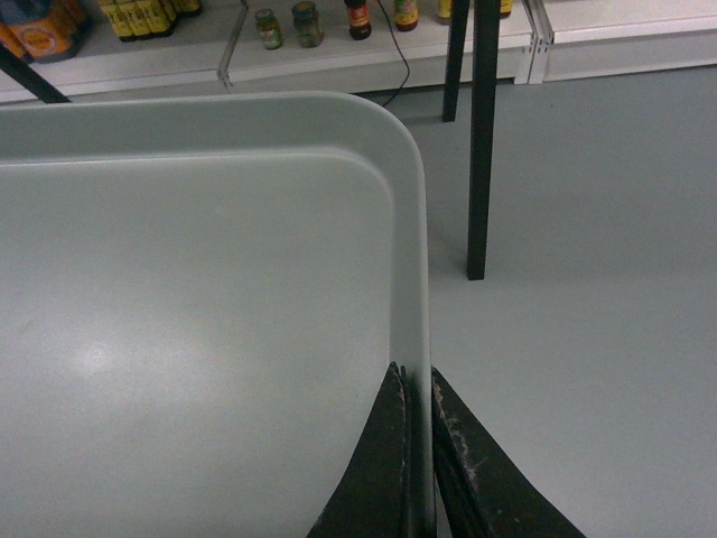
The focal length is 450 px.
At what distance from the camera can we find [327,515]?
6.1 centimetres

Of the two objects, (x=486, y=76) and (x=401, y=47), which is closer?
(x=486, y=76)

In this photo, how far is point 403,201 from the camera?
0.130 m

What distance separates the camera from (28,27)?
1.415m

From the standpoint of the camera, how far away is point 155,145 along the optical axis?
0.145m

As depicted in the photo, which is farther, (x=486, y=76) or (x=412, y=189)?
(x=486, y=76)

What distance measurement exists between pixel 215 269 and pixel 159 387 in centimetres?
3.4

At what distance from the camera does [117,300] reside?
12.0cm

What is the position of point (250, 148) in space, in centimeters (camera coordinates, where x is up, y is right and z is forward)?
(4.1, -3.7, 14.2)

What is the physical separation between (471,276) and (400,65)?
2.337ft

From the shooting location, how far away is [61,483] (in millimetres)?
99

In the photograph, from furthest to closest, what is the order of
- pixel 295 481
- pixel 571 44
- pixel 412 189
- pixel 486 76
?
pixel 571 44 → pixel 486 76 → pixel 412 189 → pixel 295 481

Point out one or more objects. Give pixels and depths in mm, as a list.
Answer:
- shelf bottles (269, 29): 1340 mm

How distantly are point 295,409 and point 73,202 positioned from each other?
0.098 metres

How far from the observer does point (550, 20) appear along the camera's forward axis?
4.200ft

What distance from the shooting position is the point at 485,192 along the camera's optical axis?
3.013 ft

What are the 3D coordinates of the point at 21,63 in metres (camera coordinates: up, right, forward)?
(0.511, -0.827, 1.067)

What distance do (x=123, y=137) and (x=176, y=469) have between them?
0.105 metres
